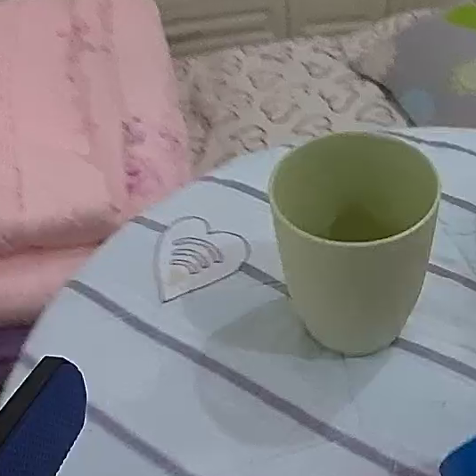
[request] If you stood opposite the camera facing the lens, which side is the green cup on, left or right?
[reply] left
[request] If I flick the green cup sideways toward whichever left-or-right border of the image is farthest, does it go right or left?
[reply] left
